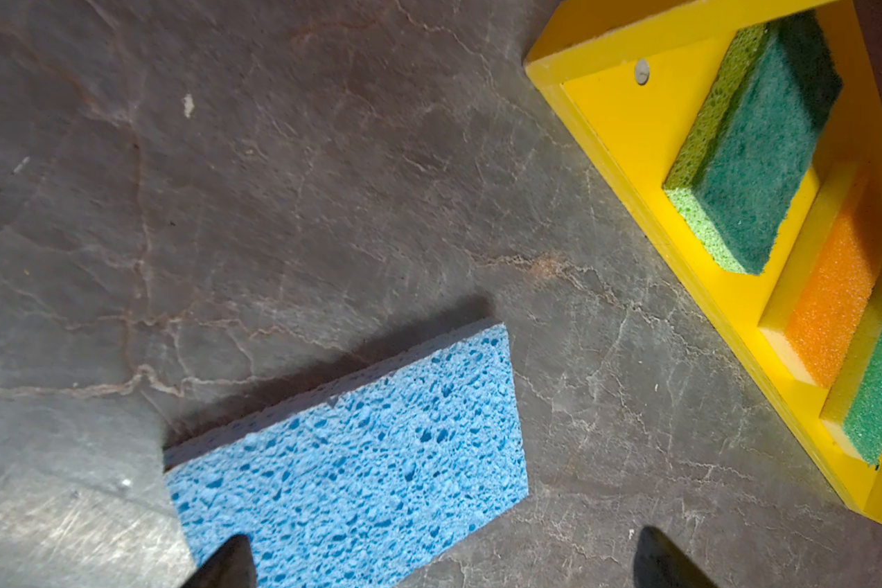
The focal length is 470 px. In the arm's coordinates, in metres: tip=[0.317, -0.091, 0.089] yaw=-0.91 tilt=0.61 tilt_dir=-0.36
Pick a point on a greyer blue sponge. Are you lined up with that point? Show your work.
Greyer blue sponge: pixel (359, 476)
Spot straight below the gripper: (332, 427)
Gap right in the image ≈ 0.009 m
Gap up in the image ≈ -0.018 m
Image right, in the arm's axes = (cos(yaw), sin(yaw)) = (cos(-0.91), sin(-0.91)) = (0.614, -0.790)
Image up, in the arm's axes = (-sin(yaw), cos(yaw)) = (0.790, 0.614)
Move = gap right * image right + gap up * image up = 0.009 * (0.614, -0.790) + (-0.018) * (0.790, 0.614) = (-0.009, -0.018) m
Target = tip + move = (0.317, -0.091) + (-0.009, -0.018) = (0.308, -0.109) m
Distance to move = sqrt((-0.009)^2 + (-0.018)^2) = 0.02012 m
Lined up (within 0.02 m)? 0.02012 >= 0.02, so no
